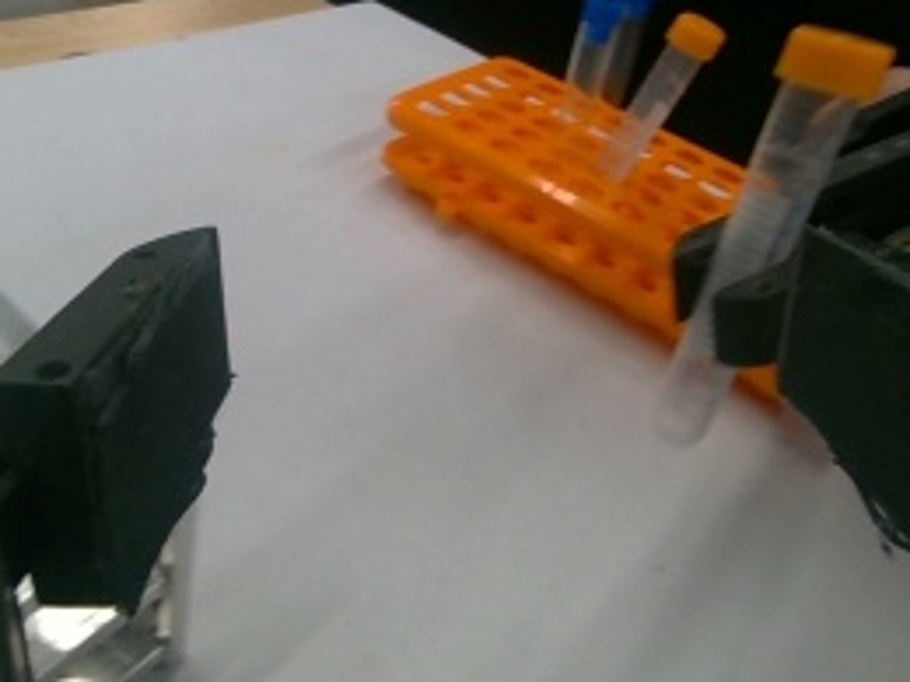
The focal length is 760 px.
What is the distance between the orange cap seen at 838,61 and the orange rack seen at 491,152, measured point to point?
Approximately 21.4 cm

Would a 2.9 cm slot accommodate the orange cap seen at 838,61 widthwise? Answer yes or no.
Yes

Tell me how far into the scene the orange cap seen at 838,61 sits, measured from the camera.
Approximately 15.5 cm

